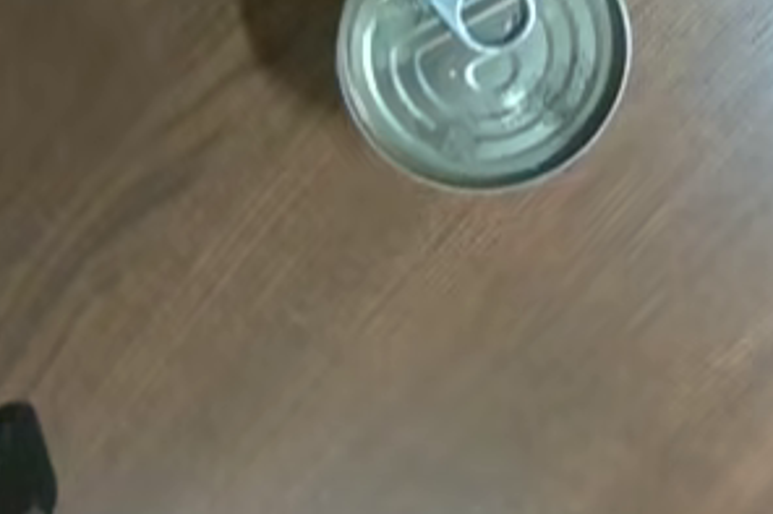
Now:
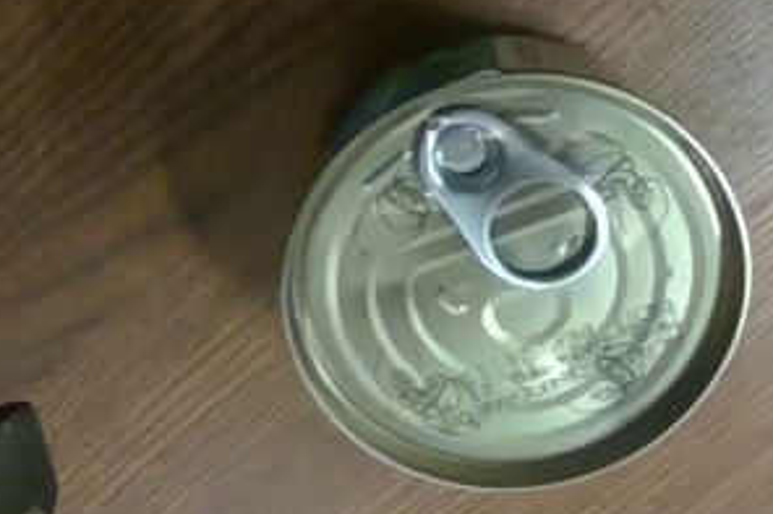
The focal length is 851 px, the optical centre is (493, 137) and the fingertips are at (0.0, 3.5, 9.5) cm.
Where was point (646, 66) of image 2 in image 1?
out of view
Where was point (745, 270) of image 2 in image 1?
[624, 19]
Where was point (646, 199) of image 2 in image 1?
out of view
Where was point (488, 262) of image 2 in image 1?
[462, 36]
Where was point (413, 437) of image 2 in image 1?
[432, 162]
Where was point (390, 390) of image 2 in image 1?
[413, 132]
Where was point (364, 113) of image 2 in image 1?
out of view
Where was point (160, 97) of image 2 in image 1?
out of view
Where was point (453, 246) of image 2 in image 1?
[439, 31]
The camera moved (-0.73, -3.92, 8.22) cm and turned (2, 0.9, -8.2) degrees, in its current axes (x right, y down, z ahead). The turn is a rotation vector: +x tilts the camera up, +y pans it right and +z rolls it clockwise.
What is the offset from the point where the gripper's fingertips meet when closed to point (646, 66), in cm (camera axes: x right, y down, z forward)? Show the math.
Same point in image 1: out of view, so can't triangulate
Depth ≈ 16.1 cm
Right of the camera = (x - centre x) × depth / focal length = (646 - 493) × 16.1 / 851 = 2.9 cm
Down from the camera = (y - centre y) × depth / focal length = (66 - 137) × 16.1 / 851 = -1.3 cm
Offset = (right, down, depth) - fingertips = (2.9, -1.3, 16.1) - (0.0, 3.5, 9.5) = (2.9, -4.8, 6.6) cm
Between the fingers? no
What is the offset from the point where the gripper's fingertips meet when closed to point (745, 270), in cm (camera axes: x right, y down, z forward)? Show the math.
Same point in image 1: (624, 19)
Lens distortion: small
Without the rotation = (624, 19) rotated by (-2, -0.9, 8.2) degrees = (623, 68)
Shift in y = 68 - 270 = -202 px
Pixels from centre = 68 - 137 = -69 px
Depth = (focal length × move down - pixels from centre × move ahead) / shift = (851 × (-3.92) - (-69) × 8.22) / (-202) = (-3335.92 - (-567.18)) / (-202) = -2768.74 / (-202) = 13.7 cm
Right of the camera = (x - centre x) × depth / focal length = (745 - 493) × 13.7 / 851 = 4.1 cm
Down from the camera = (y - centre y) × depth / focal length = (270 - 137) × 13.7 / 851 = 2.1 cm
Offset = (right, down, depth) - fingertips = (4.1, 2.1, 13.7) - (0.0, 3.5, 9.5) = (4.1, -1.4, 4.2) cm
Between the fingers? no
